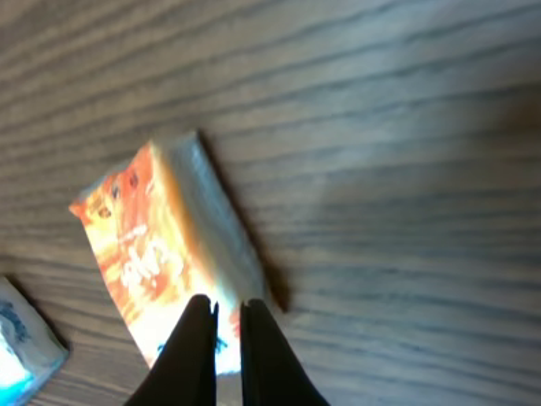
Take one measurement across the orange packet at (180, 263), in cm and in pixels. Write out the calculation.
Physical span ≈ 5.1 cm
Opposite edges: (111, 297), (245, 232)
Span in the image = √((245 − 111)² + (297 − 232)²) = 149 px
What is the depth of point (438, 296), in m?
0.133
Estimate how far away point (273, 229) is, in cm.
15.2
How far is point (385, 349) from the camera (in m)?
0.144
